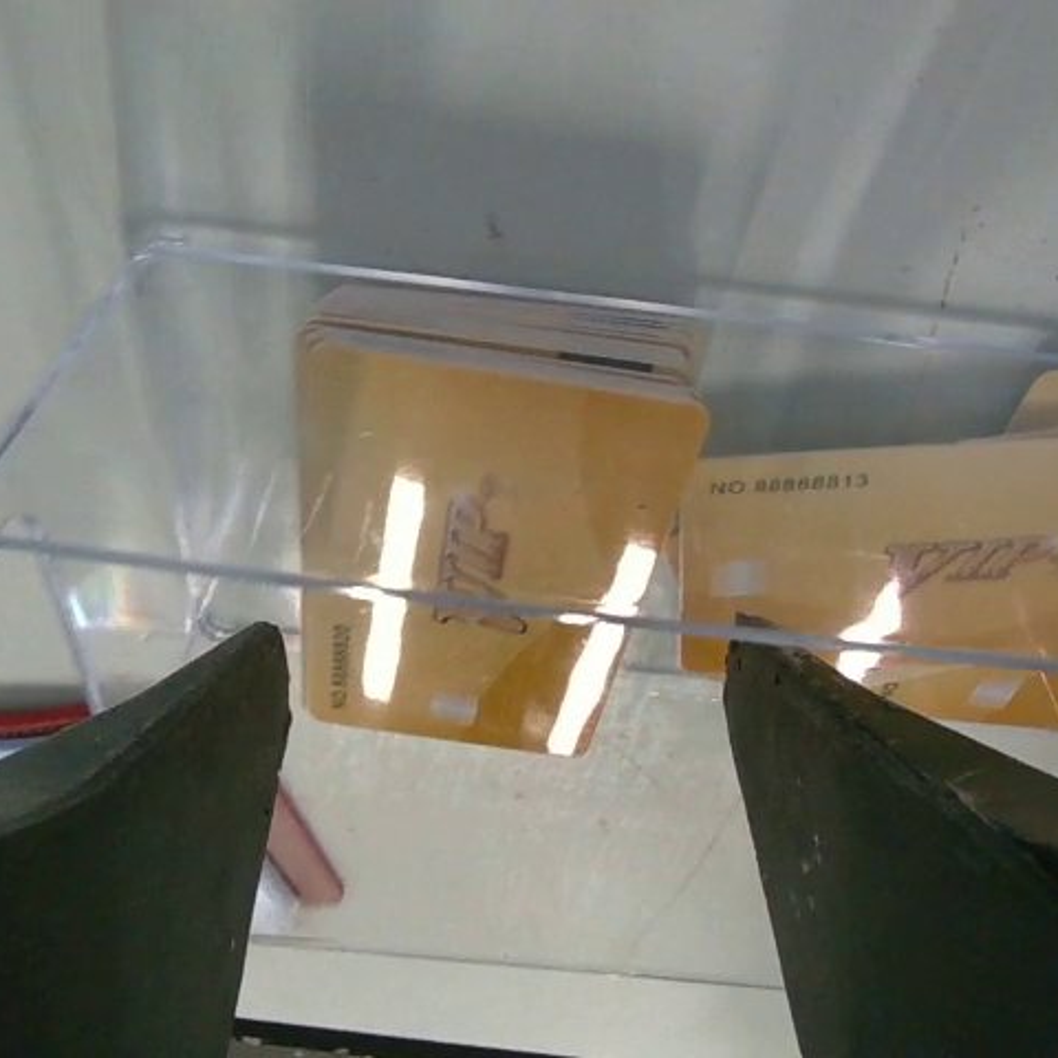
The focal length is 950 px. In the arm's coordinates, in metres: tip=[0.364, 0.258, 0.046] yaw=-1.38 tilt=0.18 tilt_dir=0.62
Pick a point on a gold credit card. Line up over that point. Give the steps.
Gold credit card: at (497, 463)
Where the gripper would land: (508, 611)
Offset right in the picture ≈ -0.002 m
Offset up in the picture ≈ 0.028 m
Picture right, in the arm's axes = (cos(yaw), sin(yaw)) = (cos(-1.38), sin(-1.38)) = (0.190, -0.982)
Picture up, in the arm's axes = (-sin(yaw), cos(yaw)) = (0.982, 0.190)
Move = offset right * picture right + offset up * picture up = -0.002 * (0.190, -0.982) + 0.028 * (0.982, 0.190) = (0.027, 0.007) m
New position = tip + move = (0.364, 0.258) + (0.027, 0.007) = (0.391, 0.265) m
Distance to move = sqrt(0.027^2 + 0.007^2) = 0.028 m
Lined up before the move (within 0.02 m)? 0.028 >= 0.02, so no
